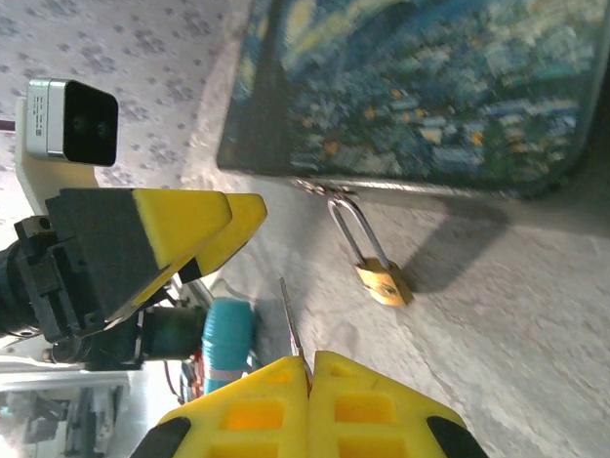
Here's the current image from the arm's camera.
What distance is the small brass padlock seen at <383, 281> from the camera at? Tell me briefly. From the lens, the small brass padlock seen at <383, 281> is about 21.3 cm away.
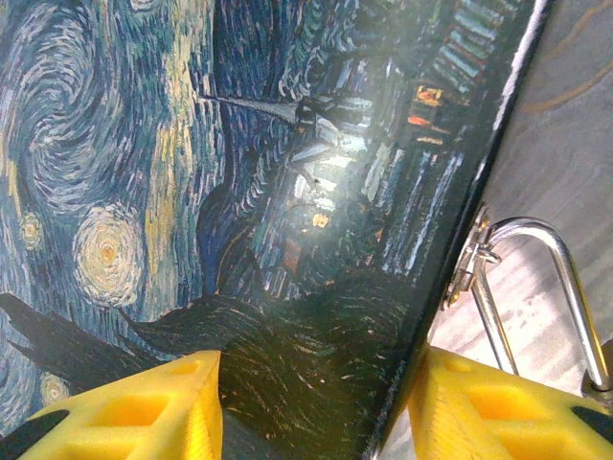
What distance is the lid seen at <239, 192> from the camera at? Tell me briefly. From the lens, the lid seen at <239, 192> is about 8.5 cm away.
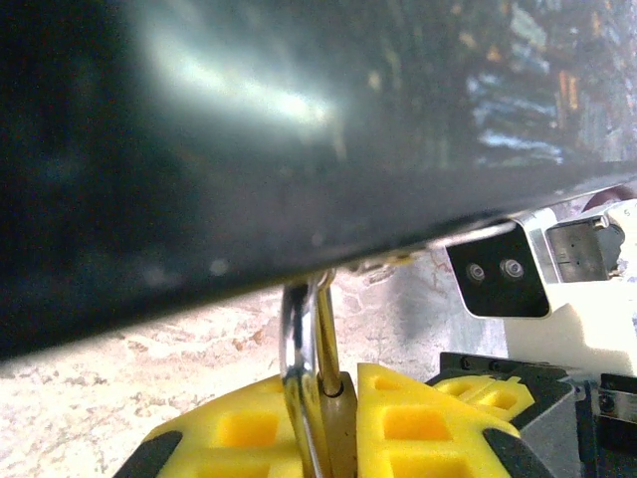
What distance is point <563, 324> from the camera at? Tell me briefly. From the lens, point <563, 324> is about 15.1 cm away.
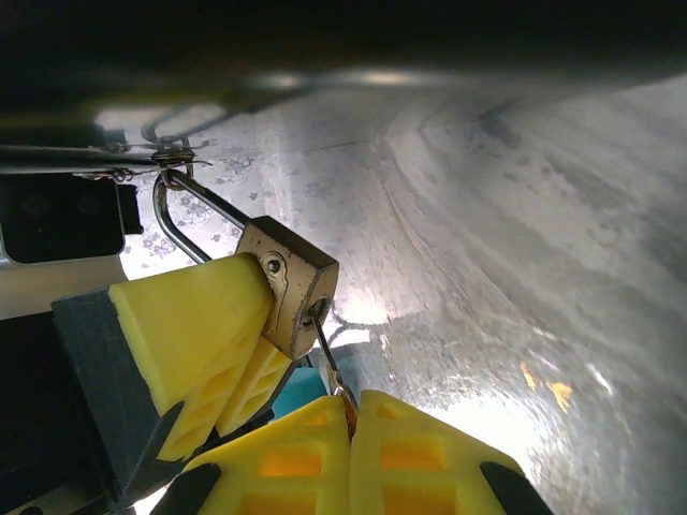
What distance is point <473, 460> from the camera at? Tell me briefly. From the lens, point <473, 460> is about 6.3 cm away.
